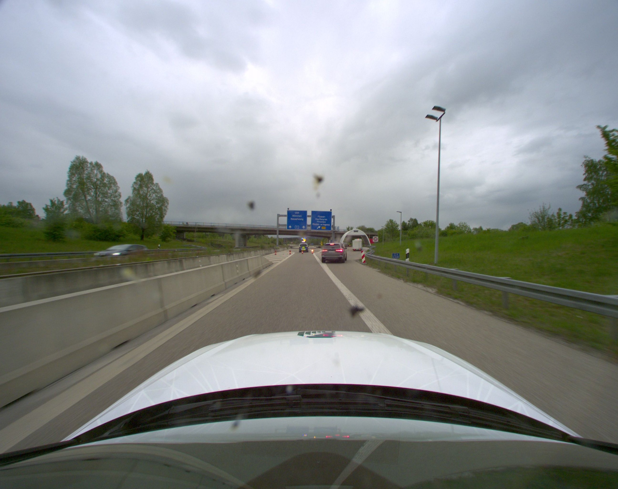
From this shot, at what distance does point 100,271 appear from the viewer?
299 inches

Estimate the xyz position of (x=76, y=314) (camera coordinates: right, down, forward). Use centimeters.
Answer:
(-306, 91, 299)

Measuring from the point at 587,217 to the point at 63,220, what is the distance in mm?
67456

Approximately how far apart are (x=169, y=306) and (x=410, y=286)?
24.1ft

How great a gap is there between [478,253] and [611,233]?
243 inches

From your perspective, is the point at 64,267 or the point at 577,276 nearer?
the point at 64,267

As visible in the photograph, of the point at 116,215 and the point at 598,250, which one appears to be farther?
the point at 116,215

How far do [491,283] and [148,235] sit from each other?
226 feet

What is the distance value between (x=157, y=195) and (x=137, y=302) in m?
55.8

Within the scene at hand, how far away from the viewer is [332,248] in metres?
18.9

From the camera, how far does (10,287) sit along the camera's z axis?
528cm

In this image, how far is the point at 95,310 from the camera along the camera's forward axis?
127 inches

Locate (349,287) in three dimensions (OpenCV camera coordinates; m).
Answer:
(1.29, 1.56, 8.18)

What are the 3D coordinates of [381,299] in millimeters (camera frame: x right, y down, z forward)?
(1889, 1534, 6446)

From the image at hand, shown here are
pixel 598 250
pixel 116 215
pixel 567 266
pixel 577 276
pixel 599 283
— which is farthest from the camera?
pixel 116 215

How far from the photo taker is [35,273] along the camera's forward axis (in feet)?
19.2

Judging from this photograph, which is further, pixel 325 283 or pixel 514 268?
pixel 514 268

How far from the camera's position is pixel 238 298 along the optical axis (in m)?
6.72

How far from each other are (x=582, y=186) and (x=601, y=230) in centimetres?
2694

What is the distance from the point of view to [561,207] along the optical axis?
2575cm

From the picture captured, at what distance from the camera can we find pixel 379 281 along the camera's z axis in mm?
9430

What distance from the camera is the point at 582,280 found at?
773 centimetres

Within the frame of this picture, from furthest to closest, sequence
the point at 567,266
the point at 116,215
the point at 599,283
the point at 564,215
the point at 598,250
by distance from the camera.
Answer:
the point at 116,215 → the point at 564,215 → the point at 598,250 → the point at 567,266 → the point at 599,283
